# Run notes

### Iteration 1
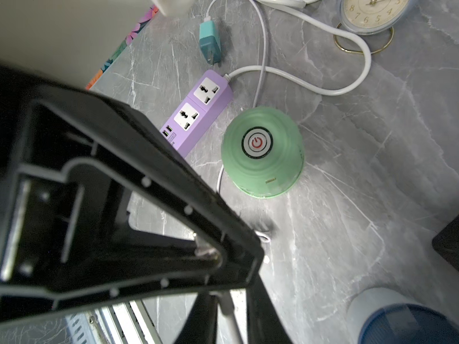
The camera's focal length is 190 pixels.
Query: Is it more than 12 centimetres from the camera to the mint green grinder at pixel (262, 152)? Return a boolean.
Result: true

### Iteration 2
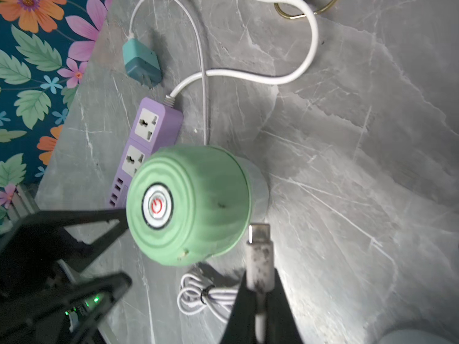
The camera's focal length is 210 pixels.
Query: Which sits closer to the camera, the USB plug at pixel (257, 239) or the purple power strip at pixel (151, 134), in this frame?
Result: the USB plug
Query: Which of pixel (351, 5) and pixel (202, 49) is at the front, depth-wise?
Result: pixel (351, 5)
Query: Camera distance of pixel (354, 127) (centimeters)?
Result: 18.1 centimetres
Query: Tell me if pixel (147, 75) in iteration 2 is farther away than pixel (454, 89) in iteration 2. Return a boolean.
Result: true
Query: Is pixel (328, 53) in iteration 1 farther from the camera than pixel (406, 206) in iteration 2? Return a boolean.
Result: true
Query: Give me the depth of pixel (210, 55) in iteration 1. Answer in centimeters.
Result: 32.1 centimetres
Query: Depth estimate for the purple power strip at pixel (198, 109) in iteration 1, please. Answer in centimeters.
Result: 30.1 centimetres
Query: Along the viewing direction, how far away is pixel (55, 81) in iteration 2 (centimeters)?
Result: 47.3 centimetres
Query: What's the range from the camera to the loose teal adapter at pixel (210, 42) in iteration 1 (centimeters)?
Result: 30.7 centimetres
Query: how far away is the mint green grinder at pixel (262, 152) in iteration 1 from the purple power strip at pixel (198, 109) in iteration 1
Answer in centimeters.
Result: 16.5 centimetres
